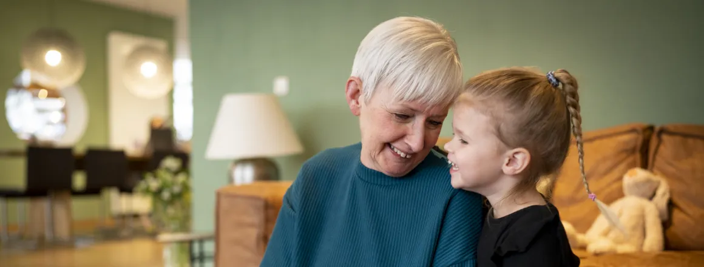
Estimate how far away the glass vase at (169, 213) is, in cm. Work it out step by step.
Edges: (152, 214), (191, 214)
Actual size ≈ 25.9 cm
Apparent size = 191 - 152 = 39 px
Focal length ≈ 660 px
Depth = focal length · actual size / apparent size = 660 · 25.9 / 39 = 438.3 cm
